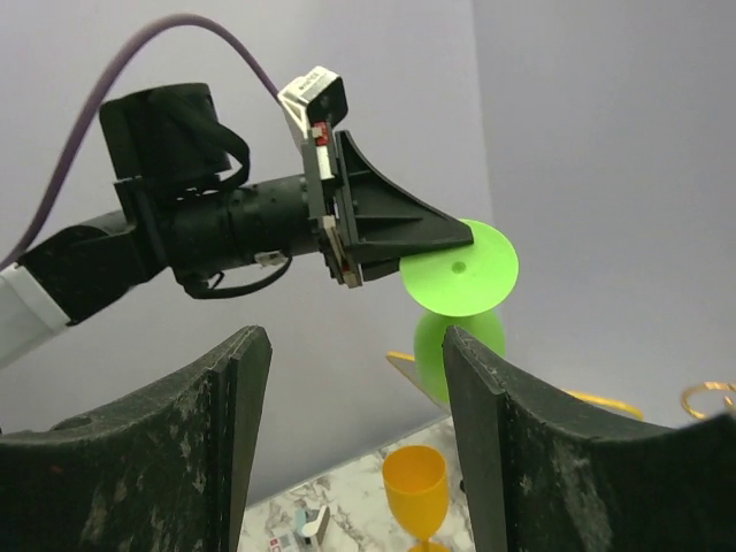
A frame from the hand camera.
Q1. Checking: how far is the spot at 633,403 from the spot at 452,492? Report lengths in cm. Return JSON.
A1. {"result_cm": 34.6}

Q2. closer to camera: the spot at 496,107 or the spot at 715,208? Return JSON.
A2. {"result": "spot at 715,208"}

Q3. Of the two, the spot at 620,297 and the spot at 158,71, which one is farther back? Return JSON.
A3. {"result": "spot at 620,297"}

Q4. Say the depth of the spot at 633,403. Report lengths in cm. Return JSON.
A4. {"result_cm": 76.3}

